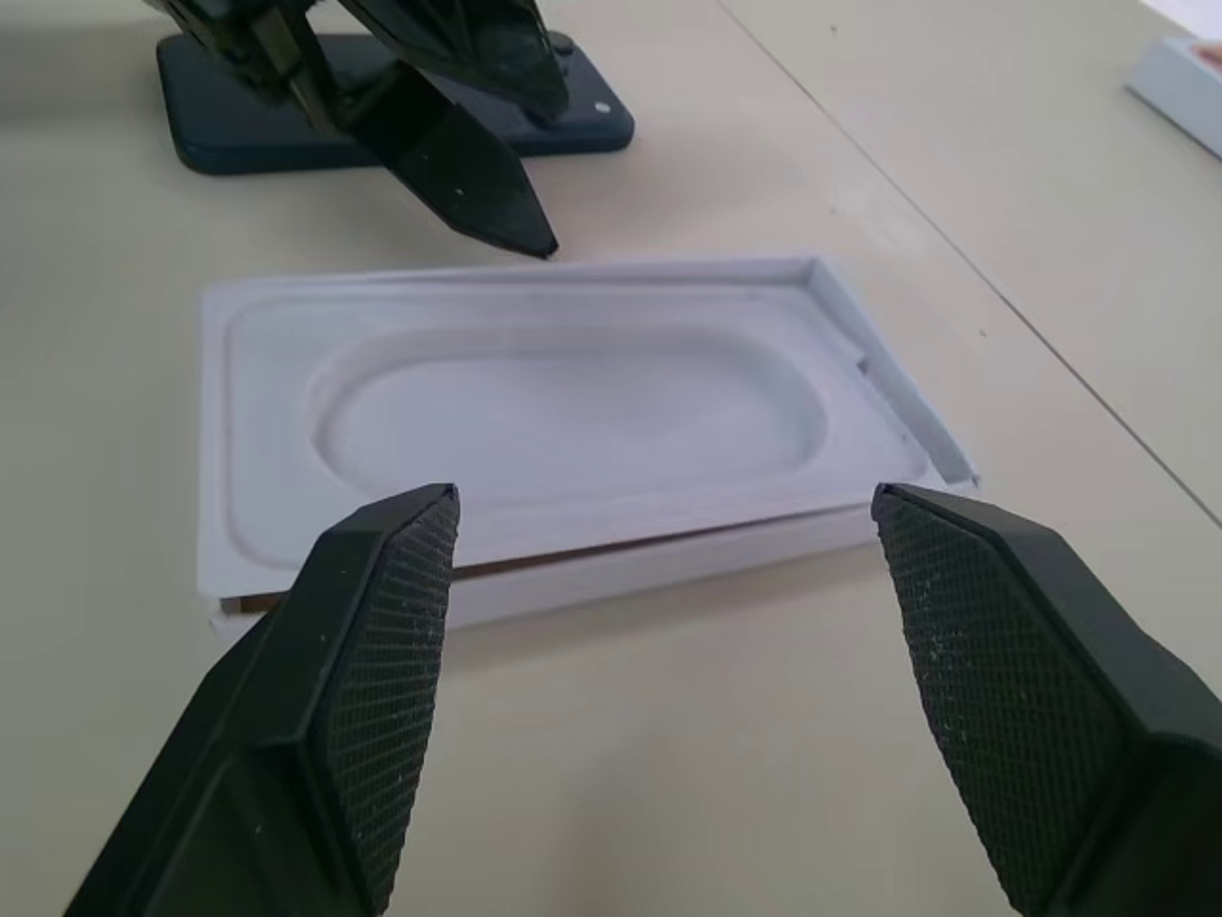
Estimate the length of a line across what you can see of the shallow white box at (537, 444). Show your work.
Actual span ≈ 18.0 cm
Edge pixels: (202, 461), (940, 424)
Span in pixels = √((940 - 202)² + (461 - 424)²) = 739 px
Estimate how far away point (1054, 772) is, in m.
0.063
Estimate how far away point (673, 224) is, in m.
0.278
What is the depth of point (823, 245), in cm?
28.9
